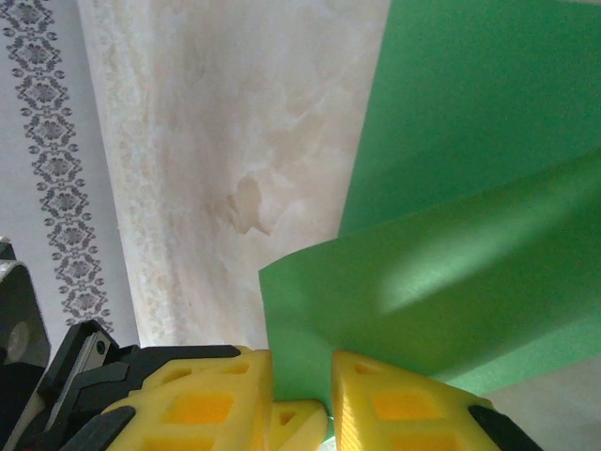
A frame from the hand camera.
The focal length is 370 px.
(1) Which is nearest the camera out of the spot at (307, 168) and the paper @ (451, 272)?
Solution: the paper @ (451, 272)
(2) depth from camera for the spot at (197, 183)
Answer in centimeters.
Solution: 23.0 cm
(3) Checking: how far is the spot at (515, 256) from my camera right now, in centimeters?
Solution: 6.7 cm
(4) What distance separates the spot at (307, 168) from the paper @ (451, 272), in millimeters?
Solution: 68 mm
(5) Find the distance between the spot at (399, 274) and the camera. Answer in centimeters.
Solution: 8.2 cm
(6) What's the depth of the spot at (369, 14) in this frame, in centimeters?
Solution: 9.3 cm
